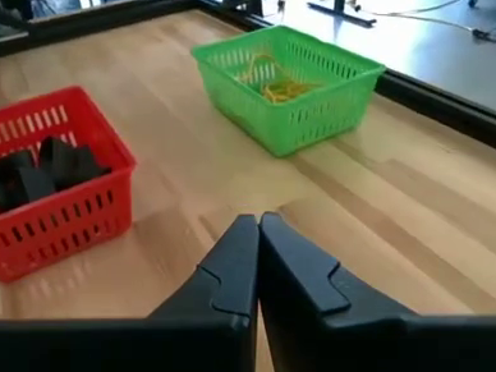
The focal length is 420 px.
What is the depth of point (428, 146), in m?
0.34
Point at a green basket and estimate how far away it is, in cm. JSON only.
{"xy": [288, 125], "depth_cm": 31.7}
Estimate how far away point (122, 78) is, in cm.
51.0
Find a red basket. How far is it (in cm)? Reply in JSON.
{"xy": [18, 240], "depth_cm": 24.0}
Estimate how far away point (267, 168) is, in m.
0.33
